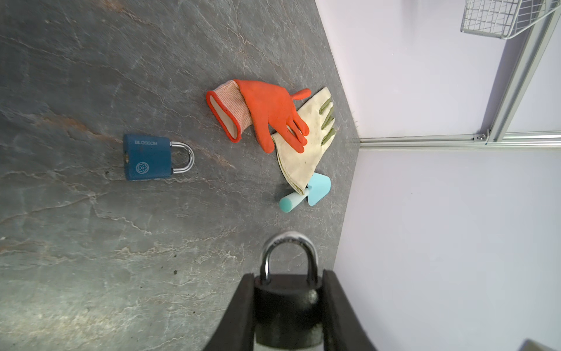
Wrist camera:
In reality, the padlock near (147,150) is 4 cm wide.
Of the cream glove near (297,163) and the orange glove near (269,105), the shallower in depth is the orange glove.
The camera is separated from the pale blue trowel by 47 cm.
